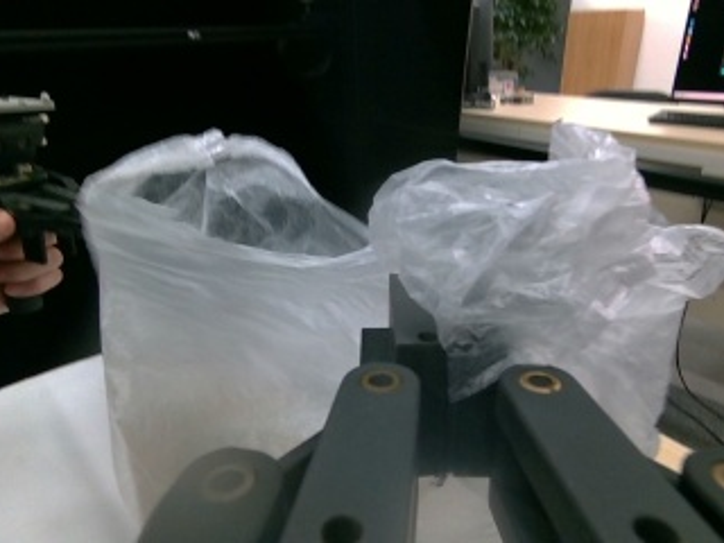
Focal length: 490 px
depth at the spot at pixel <458, 415> - 0.08 metres
the spot at pixel <32, 173> depth - 0.38 metres
deeper of the spot at pixel <709, 356> and the spot at pixel <107, 485> - the spot at pixel <709, 356>
distance the spot at pixel <636, 73> to the spot at pixel <107, 485> - 2.49 metres
sensor-to-spot at pixel <636, 73> distance - 2.14 metres
